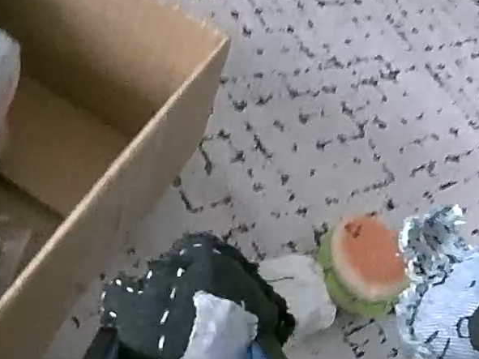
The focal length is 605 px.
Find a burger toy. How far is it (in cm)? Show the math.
Location: (362, 264)
Edge pixels: (344, 217), (384, 315)
Size in pixels = sqrt((384 - 344)^2 + (315 - 217)^2) = 106 px
Actual size ≈ 5.6 cm
Depth = focal length * actual size / size in pixels = 605 * 5.6 / 106 = 32.0 cm
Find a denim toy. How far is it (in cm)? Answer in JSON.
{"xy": [448, 300], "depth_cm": 18.2}
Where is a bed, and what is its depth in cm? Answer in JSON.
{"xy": [399, 82], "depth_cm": 43.9}
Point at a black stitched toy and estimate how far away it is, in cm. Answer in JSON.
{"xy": [195, 299], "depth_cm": 13.3}
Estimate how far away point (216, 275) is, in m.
0.14
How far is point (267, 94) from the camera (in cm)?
38.8
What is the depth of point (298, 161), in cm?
36.5
